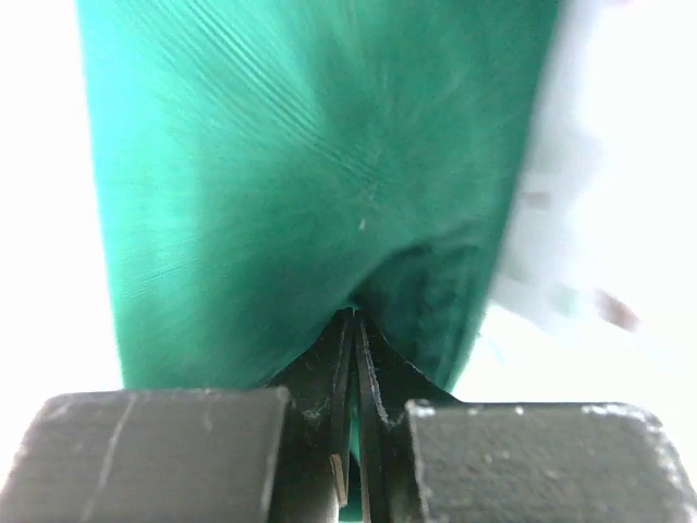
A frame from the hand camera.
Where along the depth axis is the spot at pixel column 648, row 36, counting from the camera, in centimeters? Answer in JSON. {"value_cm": 7.8}
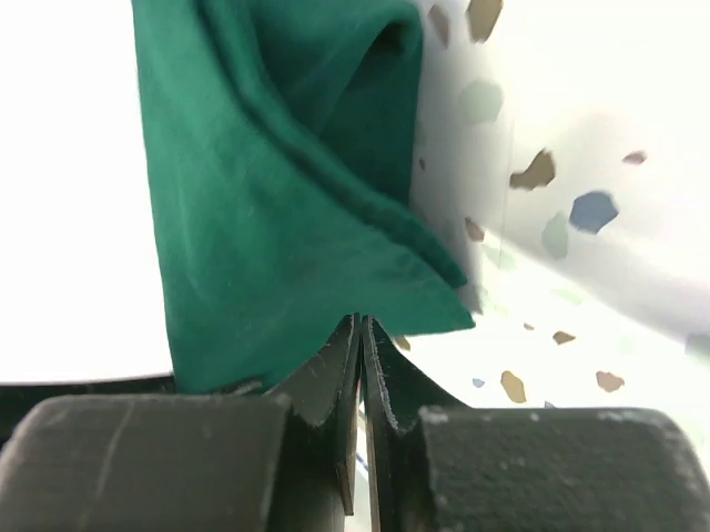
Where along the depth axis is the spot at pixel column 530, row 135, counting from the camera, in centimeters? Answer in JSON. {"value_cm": 13.4}
